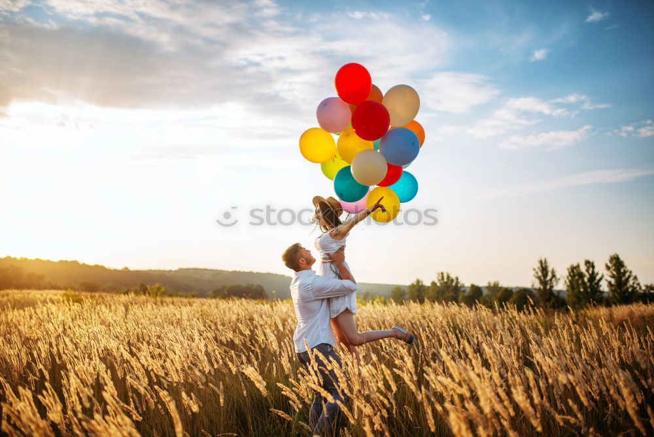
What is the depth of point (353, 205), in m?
4.668
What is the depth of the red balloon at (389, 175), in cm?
465.4
